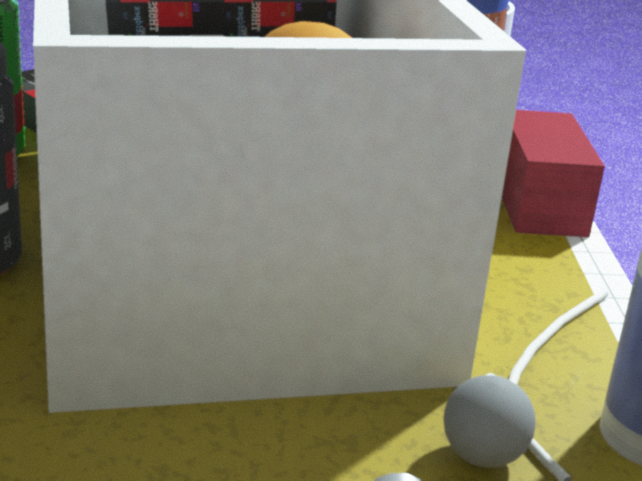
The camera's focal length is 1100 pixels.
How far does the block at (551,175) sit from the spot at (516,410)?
24.9 centimeters.
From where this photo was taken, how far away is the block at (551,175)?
67.7 centimeters.
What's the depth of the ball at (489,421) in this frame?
45.9 centimeters.
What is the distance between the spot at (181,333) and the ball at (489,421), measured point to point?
14.0 centimeters.
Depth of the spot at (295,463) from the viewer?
47.3 centimeters.
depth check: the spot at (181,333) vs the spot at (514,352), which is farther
The spot at (514,352).
